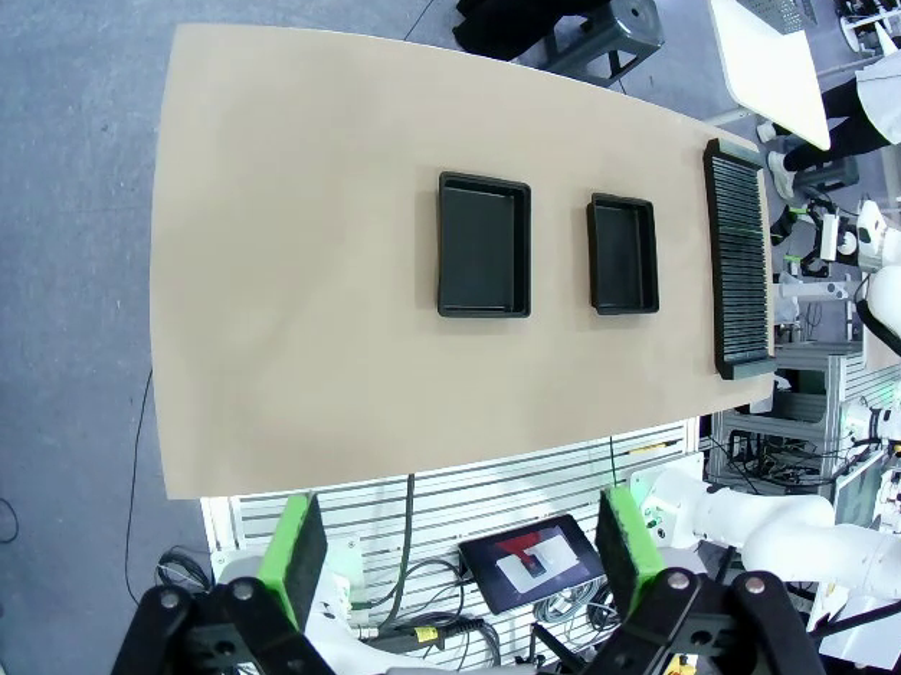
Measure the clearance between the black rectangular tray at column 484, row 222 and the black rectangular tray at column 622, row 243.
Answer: 0.111 meters.
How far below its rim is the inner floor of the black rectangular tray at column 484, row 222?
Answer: 0.028 meters.
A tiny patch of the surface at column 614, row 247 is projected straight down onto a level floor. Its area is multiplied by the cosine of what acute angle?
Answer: 1°.
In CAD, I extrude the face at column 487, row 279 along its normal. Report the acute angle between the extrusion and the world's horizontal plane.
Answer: 89°.
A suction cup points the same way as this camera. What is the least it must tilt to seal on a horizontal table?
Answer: 25°.
